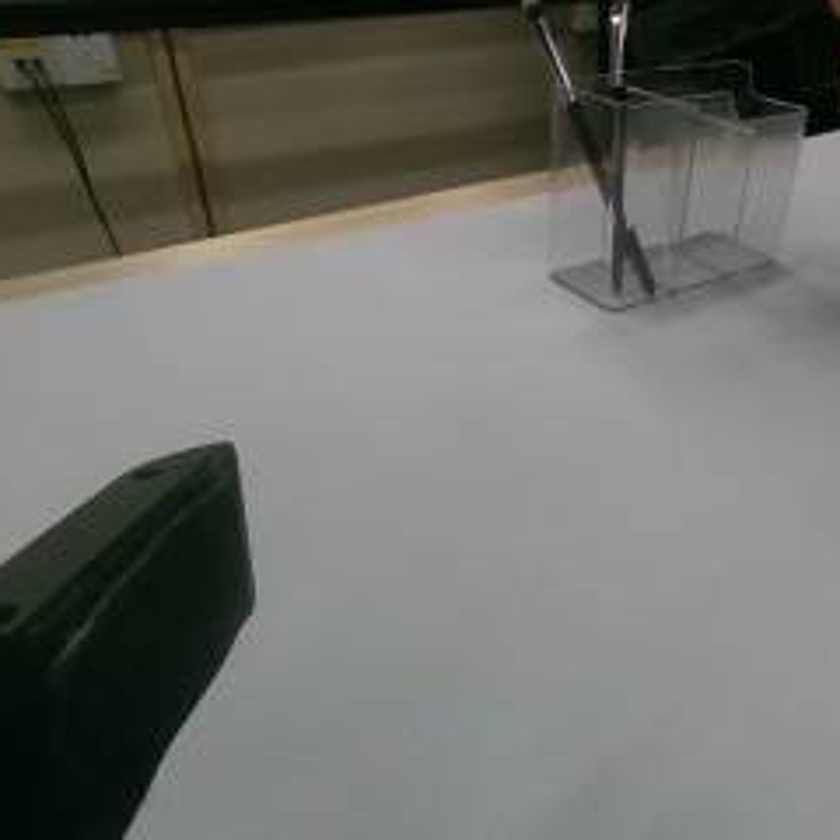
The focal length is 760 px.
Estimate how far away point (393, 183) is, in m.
1.66
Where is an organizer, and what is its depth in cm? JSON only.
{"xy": [694, 141], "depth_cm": 35.5}
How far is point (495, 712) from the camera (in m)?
0.20
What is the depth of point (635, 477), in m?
0.28
